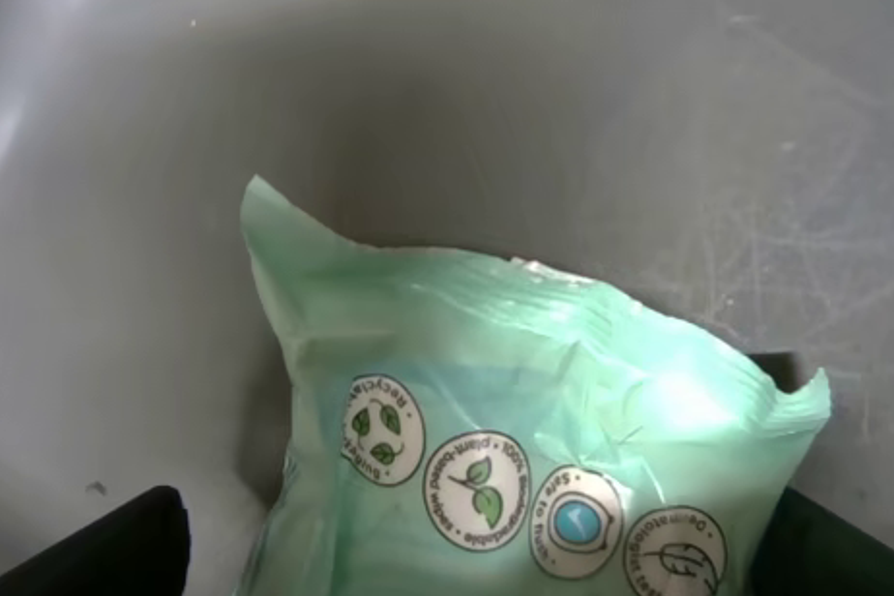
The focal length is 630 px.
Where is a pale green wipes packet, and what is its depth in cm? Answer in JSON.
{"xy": [517, 457], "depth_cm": 8.7}
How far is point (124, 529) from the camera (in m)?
0.080
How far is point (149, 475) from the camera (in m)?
0.117
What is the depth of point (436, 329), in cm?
8.9
